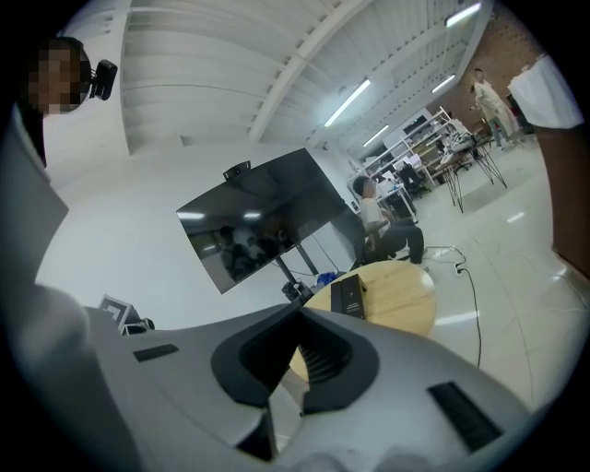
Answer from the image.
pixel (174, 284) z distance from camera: 80.1 cm
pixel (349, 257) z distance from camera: 199.6 cm
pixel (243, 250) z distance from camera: 86.8 cm
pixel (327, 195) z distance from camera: 106.1 cm
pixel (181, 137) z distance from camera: 115.6 cm
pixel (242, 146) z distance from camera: 168.9 cm
